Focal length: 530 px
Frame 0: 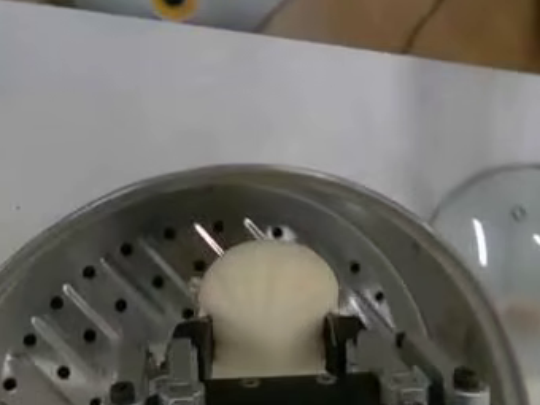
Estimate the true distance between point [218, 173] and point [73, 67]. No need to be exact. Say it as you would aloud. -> twenty-four centimetres
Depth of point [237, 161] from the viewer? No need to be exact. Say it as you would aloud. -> forty-six centimetres
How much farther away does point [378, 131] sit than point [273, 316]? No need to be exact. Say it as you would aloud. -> twenty-eight centimetres
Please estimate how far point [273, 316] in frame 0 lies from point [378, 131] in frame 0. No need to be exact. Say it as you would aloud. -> thirty-two centimetres
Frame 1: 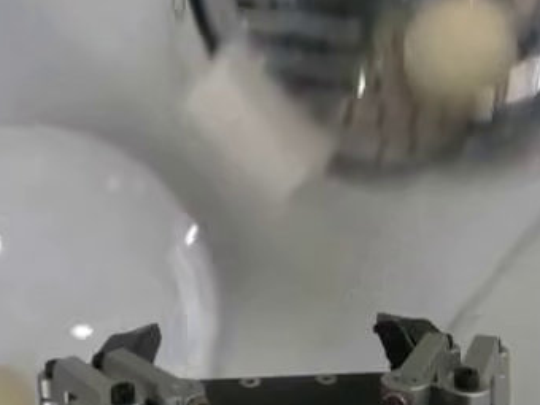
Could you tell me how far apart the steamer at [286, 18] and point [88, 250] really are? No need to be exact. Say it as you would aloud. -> twenty-six centimetres
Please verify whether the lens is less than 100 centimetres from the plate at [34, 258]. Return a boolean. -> true
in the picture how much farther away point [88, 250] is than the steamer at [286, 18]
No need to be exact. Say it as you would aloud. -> eleven centimetres
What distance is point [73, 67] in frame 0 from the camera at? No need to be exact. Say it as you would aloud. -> forty-one centimetres
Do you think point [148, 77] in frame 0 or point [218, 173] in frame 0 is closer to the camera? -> point [218, 173] in frame 0
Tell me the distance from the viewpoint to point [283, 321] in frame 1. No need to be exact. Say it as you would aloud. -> fifty-two centimetres
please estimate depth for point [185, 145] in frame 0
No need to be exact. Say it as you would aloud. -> forty-four centimetres
